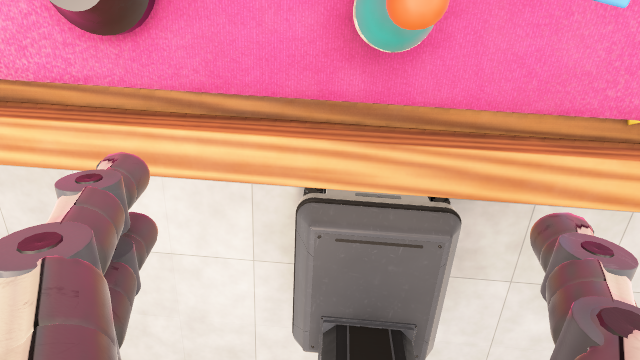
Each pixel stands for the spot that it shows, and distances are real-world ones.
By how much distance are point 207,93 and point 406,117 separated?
212 millimetres

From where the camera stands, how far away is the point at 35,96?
1.303 ft

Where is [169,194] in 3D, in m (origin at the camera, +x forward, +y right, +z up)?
(1.284, -0.536, -0.052)

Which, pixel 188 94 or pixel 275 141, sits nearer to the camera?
pixel 275 141

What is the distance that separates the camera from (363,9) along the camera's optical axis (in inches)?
9.96

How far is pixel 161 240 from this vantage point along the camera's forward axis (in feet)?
4.466

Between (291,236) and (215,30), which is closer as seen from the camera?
(215,30)

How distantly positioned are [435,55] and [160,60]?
27.5 cm

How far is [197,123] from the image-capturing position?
0.359 m

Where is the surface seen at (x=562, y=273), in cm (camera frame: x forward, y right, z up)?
(9.4, 6.3, -2.4)

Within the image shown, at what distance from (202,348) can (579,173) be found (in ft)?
5.316

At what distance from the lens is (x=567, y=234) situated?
106 mm

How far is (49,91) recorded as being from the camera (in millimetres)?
394

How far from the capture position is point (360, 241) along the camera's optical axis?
3.294ft

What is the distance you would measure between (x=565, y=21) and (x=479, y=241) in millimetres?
1067

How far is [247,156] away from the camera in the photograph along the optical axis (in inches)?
13.44

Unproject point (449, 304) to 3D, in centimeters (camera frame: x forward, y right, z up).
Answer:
(138.7, 49.8, -47.9)

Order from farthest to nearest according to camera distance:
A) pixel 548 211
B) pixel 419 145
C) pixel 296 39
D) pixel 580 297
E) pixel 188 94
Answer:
pixel 548 211 > pixel 188 94 > pixel 296 39 > pixel 419 145 > pixel 580 297

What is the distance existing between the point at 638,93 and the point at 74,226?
46.3 centimetres

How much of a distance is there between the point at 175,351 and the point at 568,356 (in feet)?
5.916

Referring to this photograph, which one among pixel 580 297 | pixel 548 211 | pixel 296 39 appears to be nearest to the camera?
pixel 580 297

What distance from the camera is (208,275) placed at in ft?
4.625

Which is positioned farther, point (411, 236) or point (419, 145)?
point (411, 236)
